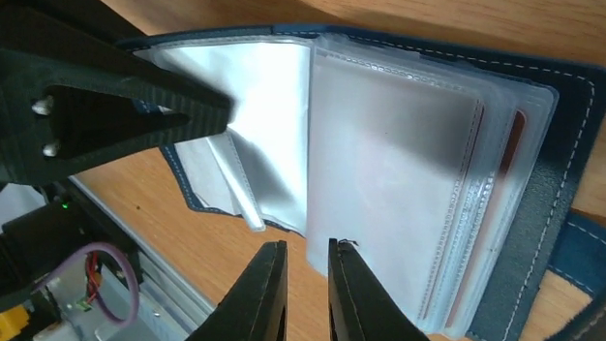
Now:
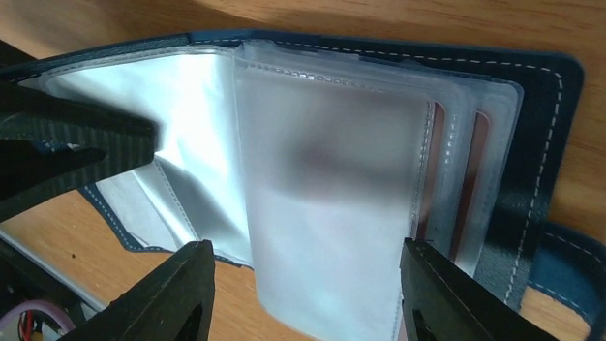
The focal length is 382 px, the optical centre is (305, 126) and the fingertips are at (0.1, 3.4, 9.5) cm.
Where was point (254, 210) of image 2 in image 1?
[315, 182]
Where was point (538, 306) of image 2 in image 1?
[555, 288]
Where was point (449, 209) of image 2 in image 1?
[483, 194]
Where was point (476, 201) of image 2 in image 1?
[507, 189]
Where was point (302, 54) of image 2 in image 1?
[371, 49]
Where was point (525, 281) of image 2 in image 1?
[545, 264]
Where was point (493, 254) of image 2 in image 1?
[519, 237]
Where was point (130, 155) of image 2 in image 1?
[208, 123]
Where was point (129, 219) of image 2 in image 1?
[196, 180]
